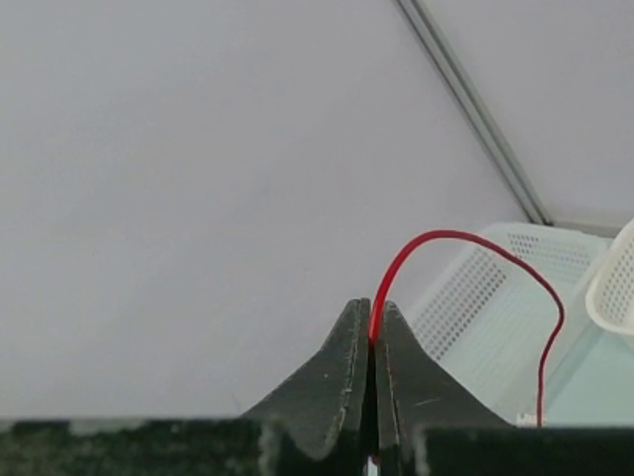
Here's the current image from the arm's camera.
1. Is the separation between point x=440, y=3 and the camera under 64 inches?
yes
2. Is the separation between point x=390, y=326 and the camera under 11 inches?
yes
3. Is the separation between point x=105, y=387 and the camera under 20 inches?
no
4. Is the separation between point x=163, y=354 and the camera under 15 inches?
no
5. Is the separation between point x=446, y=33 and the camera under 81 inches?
yes
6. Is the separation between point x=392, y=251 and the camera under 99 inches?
yes
